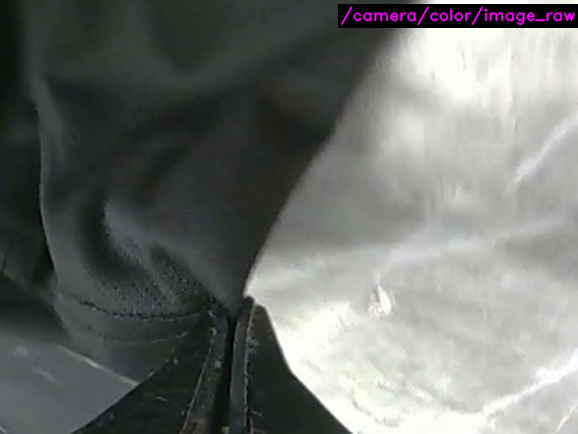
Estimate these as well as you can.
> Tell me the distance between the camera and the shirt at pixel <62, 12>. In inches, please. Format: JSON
{"value_in": 7}
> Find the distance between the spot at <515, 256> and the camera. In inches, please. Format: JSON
{"value_in": 7}
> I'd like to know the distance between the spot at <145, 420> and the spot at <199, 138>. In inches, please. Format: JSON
{"value_in": 4}
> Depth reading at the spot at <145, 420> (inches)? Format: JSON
{"value_in": 3}
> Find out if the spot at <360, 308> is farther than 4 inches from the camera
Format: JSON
{"value": true}
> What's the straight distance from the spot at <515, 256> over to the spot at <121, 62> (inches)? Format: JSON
{"value_in": 4}
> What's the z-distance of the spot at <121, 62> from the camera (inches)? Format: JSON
{"value_in": 7}
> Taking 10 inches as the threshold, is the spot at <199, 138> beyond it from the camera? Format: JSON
{"value": false}
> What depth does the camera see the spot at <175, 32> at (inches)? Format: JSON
{"value_in": 7}
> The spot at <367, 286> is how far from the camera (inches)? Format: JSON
{"value_in": 8}
